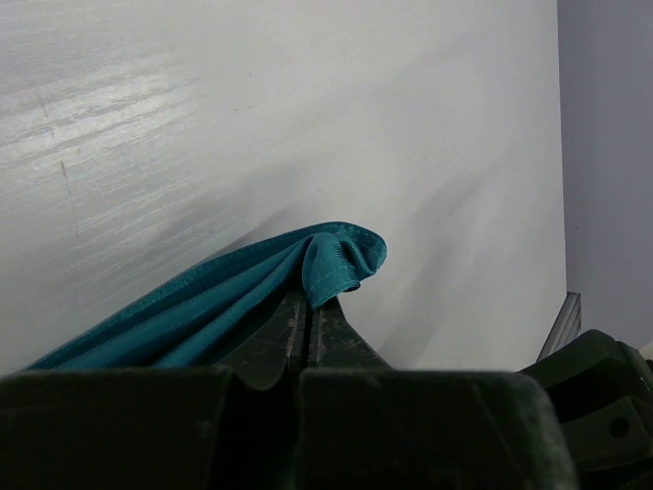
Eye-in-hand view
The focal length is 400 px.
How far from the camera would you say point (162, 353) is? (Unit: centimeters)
13.8 centimeters
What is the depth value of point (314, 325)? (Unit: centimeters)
10.2 centimeters
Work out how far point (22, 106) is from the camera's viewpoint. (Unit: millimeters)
107 millimeters
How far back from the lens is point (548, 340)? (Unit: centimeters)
56.4 centimeters
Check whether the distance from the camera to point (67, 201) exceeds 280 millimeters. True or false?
False
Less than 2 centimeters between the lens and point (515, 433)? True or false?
False
